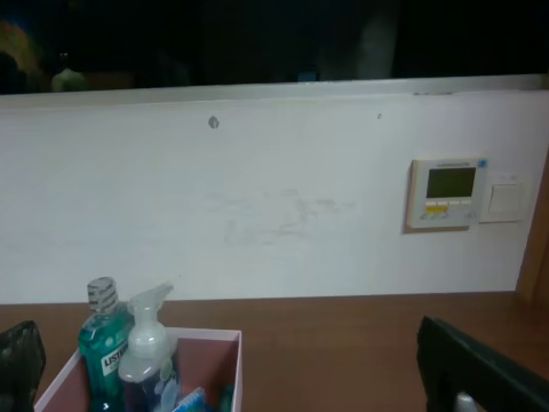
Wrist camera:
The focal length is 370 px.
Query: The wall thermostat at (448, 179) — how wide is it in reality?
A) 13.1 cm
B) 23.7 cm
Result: A
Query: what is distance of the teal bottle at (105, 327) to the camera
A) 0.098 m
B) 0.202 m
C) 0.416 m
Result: C
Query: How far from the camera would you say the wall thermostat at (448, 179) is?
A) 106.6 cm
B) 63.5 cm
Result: B
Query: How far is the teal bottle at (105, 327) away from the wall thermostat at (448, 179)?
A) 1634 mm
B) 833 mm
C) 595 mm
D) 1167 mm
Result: C
